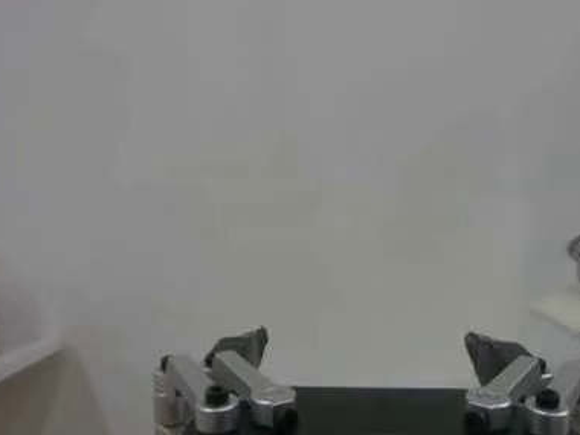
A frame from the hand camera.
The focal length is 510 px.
### Any idea how far the surface at x=31, y=37 is from the surface at x=573, y=43?
Approximately 73.6 cm.

### Estimate the distance from the camera to the surface at x=75, y=347.
Approximately 74.9 cm.

### The surface at x=96, y=266 is how far from the camera?
Approximately 73.4 cm.

### At what distance from the camera does the surface at x=116, y=19 appear?
Approximately 70.5 cm.

### Give me the depth of the surface at x=31, y=37.
Approximately 72.1 cm.

